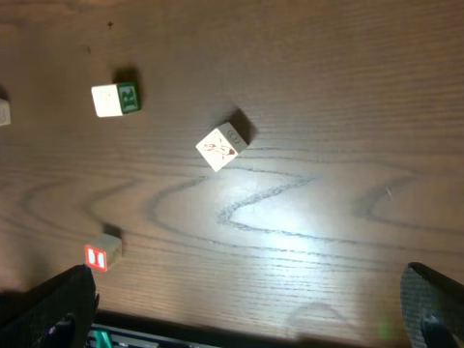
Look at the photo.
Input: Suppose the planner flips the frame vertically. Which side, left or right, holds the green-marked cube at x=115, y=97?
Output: left
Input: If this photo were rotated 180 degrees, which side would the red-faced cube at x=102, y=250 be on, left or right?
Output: right
